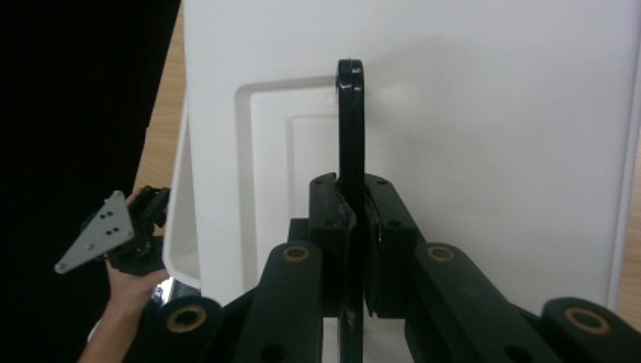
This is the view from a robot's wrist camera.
<question>depth from camera for the surface at (393, 286)
Tell me briefly.</question>
<answer>Close to 8.0 centimeters.</answer>
<question>What's the z-distance of the surface at (135, 263) from the camera? Tell me briefly.</question>
<answer>Roughly 35.2 centimeters from the viewpoint.</answer>
<question>How far back from the surface at (390, 309) is the surface at (159, 192) along the optical axis? Tell me briefly.</question>
<answer>32.4 centimeters, approximately.</answer>
<question>Need to know how much deeper the surface at (144, 292) is than the surface at (108, 229). Tell me briefly.</question>
<answer>5.1 centimeters, approximately.</answer>
<question>Camera-to-surface at (229, 221) range? Tell me briefly.</question>
<answer>20.2 centimeters.</answer>
<question>distance the surface at (393, 286) and the surface at (108, 229)
Tell me briefly.</question>
<answer>About 34.1 centimeters apart.</answer>
